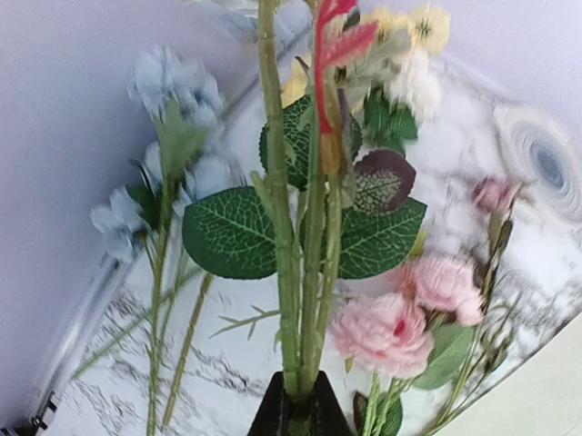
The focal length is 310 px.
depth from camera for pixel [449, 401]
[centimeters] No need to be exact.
22cm

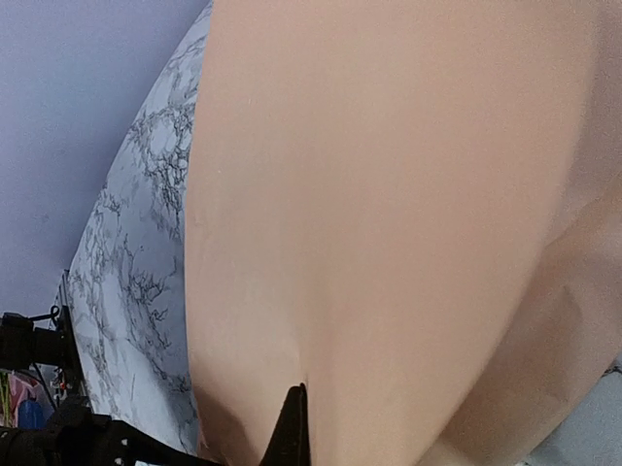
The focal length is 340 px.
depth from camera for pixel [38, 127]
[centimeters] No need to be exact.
47cm

